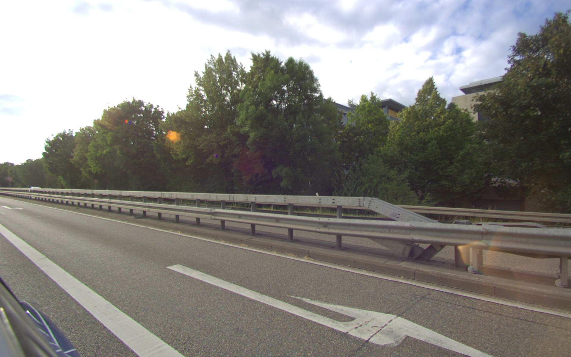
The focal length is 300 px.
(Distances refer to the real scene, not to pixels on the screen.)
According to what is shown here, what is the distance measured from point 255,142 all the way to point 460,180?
15218 millimetres

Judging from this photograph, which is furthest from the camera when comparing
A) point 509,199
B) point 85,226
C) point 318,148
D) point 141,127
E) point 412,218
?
point 141,127

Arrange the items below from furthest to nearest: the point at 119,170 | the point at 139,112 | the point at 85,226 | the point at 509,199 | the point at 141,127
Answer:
the point at 119,170 → the point at 139,112 → the point at 141,127 → the point at 509,199 → the point at 85,226

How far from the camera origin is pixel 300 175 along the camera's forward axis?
844 inches

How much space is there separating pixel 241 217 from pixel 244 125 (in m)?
18.8

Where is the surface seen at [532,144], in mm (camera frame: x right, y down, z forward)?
(11757, -1517, 13851)

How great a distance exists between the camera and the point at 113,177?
143ft

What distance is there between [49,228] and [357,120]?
1060 inches

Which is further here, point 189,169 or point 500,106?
point 189,169

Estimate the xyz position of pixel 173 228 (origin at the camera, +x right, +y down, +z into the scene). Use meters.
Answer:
(-3.37, 1.57, 9.28)

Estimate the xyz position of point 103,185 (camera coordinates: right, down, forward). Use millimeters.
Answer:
(-30515, 1349, 51040)

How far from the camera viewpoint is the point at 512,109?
12765mm

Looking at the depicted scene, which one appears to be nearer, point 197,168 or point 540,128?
point 540,128

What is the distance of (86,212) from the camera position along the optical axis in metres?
14.9

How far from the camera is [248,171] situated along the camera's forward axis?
25.1 m

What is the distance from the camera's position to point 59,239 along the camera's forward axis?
8167 mm

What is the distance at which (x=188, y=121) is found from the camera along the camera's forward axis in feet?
87.2

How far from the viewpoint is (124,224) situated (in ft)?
35.6

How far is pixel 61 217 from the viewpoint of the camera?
45.7 feet

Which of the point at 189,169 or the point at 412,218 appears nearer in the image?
the point at 412,218

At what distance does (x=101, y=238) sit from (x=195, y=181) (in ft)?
80.6

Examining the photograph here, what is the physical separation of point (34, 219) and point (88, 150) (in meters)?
45.0

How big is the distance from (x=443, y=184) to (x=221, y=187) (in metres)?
19.5
